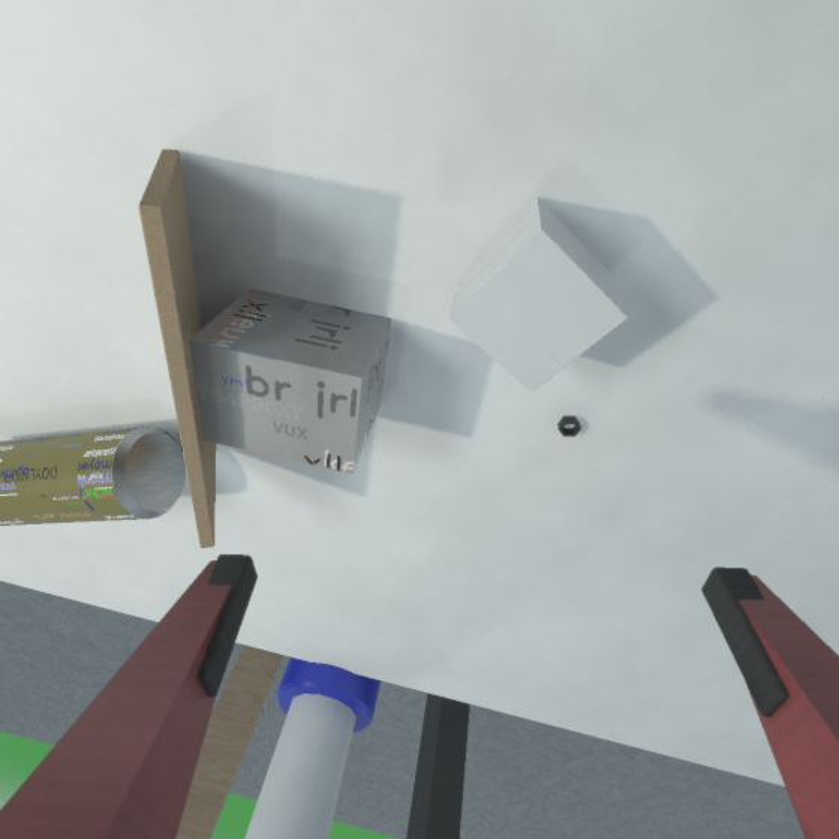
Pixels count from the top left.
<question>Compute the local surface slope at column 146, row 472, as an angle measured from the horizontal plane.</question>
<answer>90 deg</answer>
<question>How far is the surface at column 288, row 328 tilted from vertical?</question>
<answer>0 deg</answer>
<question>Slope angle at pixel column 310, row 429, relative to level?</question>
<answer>0 deg</answer>
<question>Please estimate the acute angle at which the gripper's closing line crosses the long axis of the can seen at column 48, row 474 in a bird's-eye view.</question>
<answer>13 deg</answer>
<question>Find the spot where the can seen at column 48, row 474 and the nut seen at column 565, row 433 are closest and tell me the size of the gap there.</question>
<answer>8.7 in</answer>
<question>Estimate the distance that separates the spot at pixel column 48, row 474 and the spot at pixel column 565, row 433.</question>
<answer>10.9 in</answer>
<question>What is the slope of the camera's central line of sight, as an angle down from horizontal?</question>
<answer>53 deg</answer>
